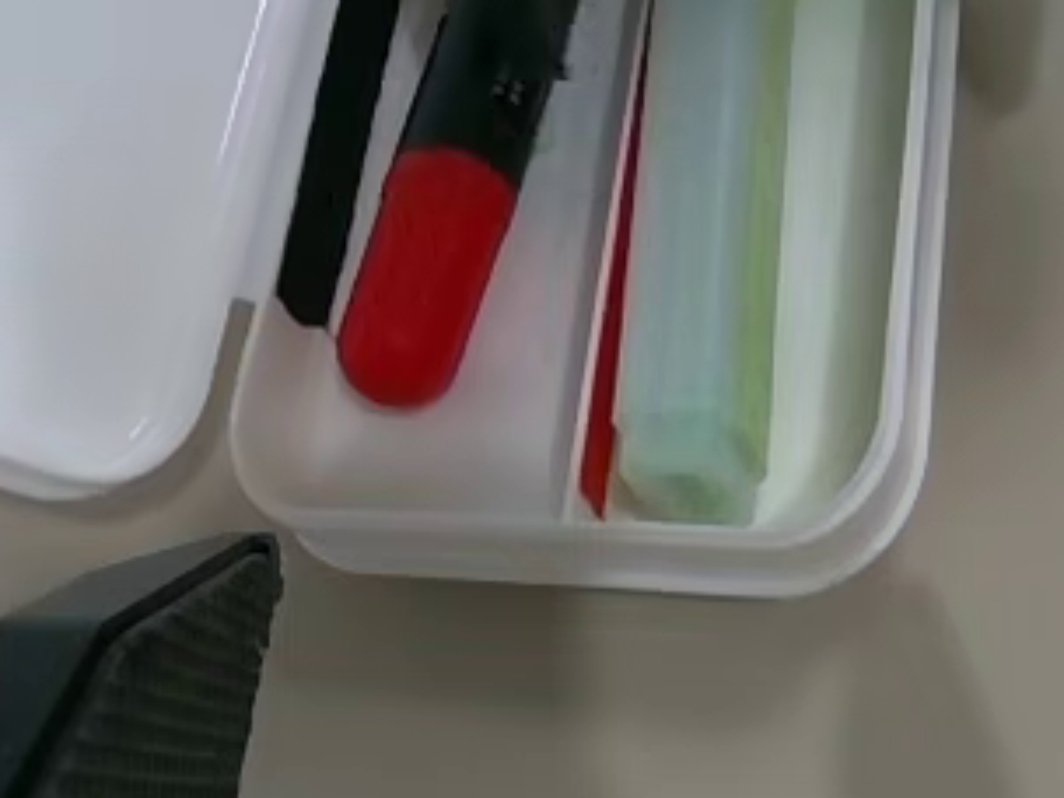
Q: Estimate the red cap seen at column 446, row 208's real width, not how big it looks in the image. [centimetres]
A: 1.4 centimetres
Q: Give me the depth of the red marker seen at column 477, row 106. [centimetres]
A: 16.6 centimetres
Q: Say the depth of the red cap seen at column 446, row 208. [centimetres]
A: 16.3 centimetres
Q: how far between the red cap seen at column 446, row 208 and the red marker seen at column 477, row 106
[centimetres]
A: 1.4 centimetres
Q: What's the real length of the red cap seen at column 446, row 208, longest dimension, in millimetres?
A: 32 millimetres
